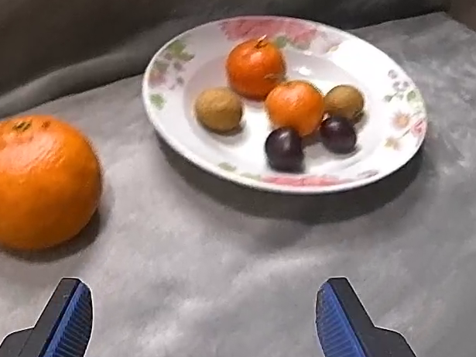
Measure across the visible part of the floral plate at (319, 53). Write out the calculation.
Real span: about 17.5 cm
Opposite edges: (142, 90), (427, 119)
Span in the image = sqrt((427 - 142)^2 + (119 - 90)^2) = 286 px
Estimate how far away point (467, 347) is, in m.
0.190
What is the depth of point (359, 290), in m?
0.218
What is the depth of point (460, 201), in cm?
25.9
